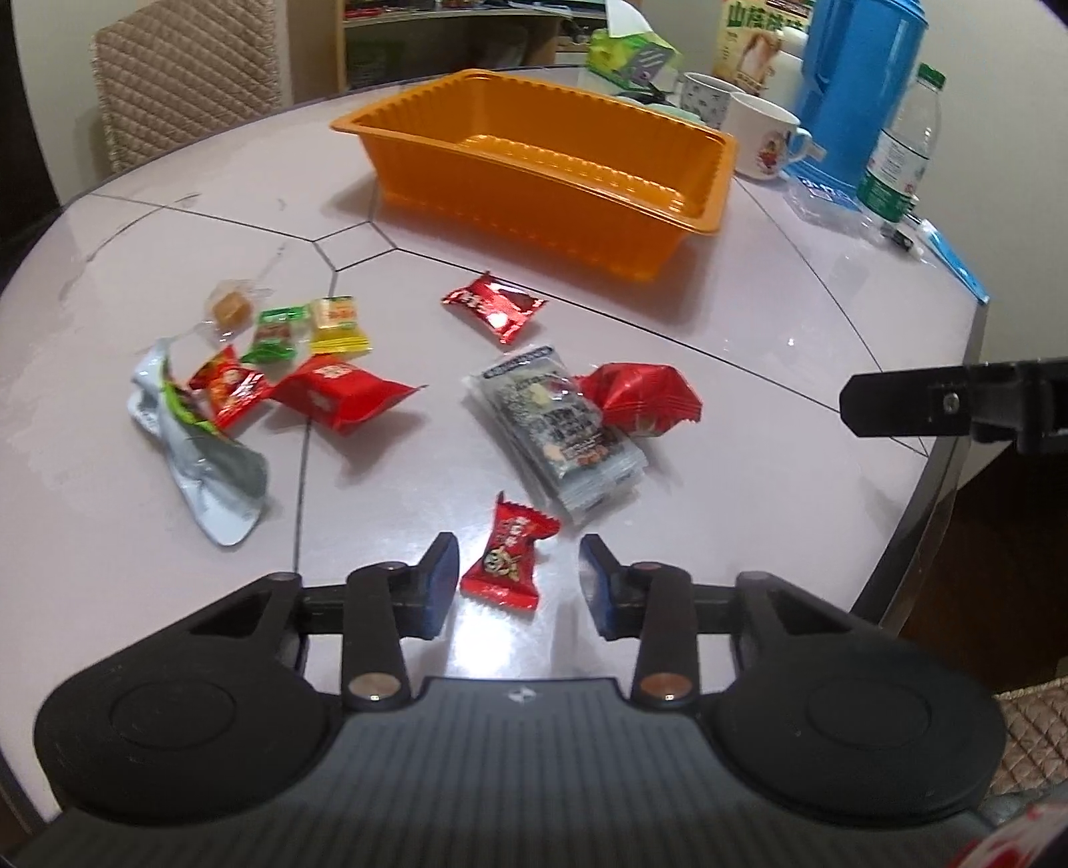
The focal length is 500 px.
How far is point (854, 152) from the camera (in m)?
0.44
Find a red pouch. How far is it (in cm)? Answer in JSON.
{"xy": [638, 398], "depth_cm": 20.2}
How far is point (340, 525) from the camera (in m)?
0.20
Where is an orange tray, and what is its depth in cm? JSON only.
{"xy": [535, 181], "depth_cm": 27.7}
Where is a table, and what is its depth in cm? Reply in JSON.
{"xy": [768, 401], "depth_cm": 26.8}
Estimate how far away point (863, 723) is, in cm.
4.3
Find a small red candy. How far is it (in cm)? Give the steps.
Location: (508, 558)
Endpoints: (494, 604), (536, 509)
Size in pixels = sqrt((536 - 494)^2 + (604 - 509)^2) = 104 px
Physical size ≈ 4.0 cm
Distance = focal length * physical size / size in pixels = 500 * 4.0 / 104 = 19.2 cm
